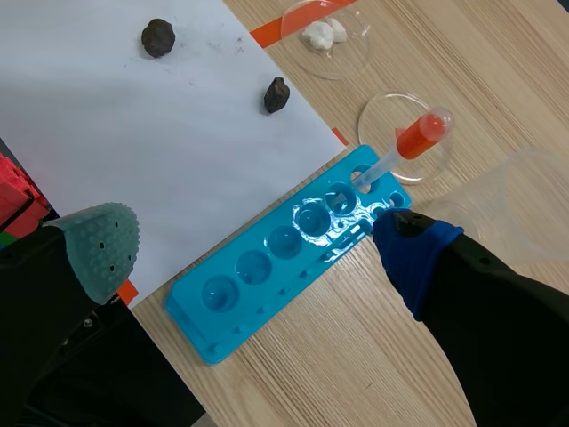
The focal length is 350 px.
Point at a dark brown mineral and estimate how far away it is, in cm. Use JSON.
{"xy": [158, 37], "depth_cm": 27.2}
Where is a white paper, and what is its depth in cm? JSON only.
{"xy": [171, 137], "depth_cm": 27.2}
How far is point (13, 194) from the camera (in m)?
0.214
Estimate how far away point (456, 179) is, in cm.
33.1
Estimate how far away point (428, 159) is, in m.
0.328
